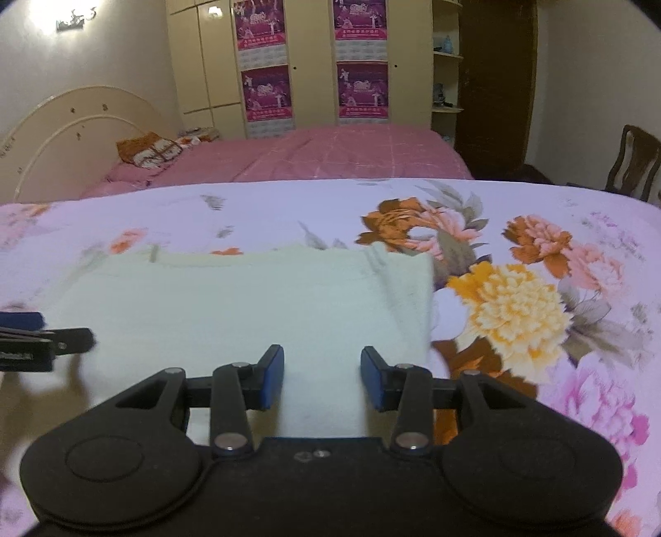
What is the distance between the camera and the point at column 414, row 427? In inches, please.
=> 2.4 inches
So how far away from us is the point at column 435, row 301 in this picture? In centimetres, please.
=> 22.8 centimetres
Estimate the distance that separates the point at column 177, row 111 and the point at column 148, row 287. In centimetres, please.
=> 257.0 centimetres
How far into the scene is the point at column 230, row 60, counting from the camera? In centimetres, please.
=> 187.9 centimetres
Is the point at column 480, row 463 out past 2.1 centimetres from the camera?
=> Yes
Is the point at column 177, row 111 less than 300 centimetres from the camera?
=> Yes
